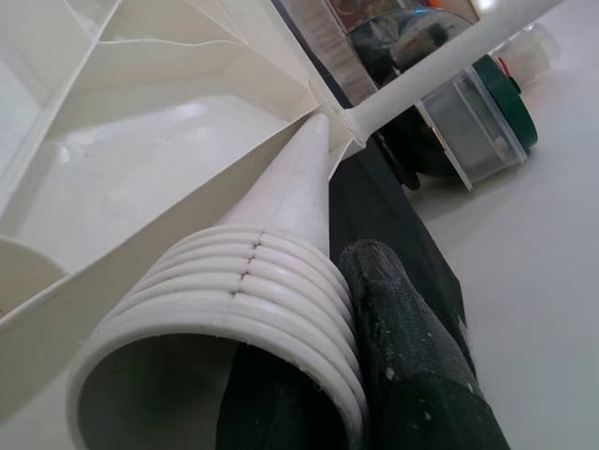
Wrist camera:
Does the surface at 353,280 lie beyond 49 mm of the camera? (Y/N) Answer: Y
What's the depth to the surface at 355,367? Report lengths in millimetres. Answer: The depth is 60 mm.
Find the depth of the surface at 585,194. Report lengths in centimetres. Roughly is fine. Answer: Estimated at 82 cm.
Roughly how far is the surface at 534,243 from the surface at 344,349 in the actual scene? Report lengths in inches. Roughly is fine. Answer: Estimated: 36 in.
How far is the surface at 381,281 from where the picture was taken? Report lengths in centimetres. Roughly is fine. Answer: It's about 7 cm away.
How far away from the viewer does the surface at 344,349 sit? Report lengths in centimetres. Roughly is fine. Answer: It's roughly 6 cm from the lens.
